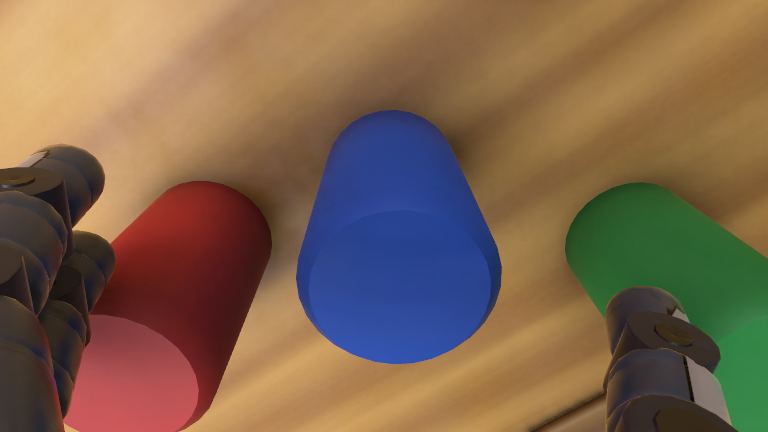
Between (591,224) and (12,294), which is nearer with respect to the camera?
(12,294)

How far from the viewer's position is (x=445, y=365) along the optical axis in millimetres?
257

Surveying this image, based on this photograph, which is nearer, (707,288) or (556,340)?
(707,288)

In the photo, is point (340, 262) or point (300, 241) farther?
point (300, 241)

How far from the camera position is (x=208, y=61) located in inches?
7.56

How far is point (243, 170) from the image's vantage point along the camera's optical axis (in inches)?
8.30

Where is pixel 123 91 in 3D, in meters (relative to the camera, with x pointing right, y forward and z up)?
(-0.103, 0.196, 0.049)

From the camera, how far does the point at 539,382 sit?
0.861 feet

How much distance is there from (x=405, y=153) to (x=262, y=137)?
0.265 feet

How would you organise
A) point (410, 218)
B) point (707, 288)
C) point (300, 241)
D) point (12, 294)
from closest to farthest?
point (12, 294), point (410, 218), point (707, 288), point (300, 241)

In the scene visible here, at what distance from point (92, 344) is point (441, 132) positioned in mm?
142

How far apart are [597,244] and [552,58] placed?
0.248ft

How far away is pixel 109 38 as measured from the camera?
0.19m

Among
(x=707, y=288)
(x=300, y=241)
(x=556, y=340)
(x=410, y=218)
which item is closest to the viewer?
(x=410, y=218)

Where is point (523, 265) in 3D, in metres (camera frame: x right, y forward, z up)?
(0.065, 0.232, -0.023)

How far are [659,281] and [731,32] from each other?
4.13 inches

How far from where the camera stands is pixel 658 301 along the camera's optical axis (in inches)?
5.01

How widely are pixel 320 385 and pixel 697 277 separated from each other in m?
0.18

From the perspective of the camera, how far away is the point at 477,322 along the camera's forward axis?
0.14 metres

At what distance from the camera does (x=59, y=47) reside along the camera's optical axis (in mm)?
189

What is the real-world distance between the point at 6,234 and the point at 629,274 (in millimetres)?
176

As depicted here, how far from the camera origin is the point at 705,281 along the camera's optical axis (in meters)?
0.15

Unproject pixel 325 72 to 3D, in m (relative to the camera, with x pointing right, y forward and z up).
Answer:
(-0.023, 0.194, 0.056)
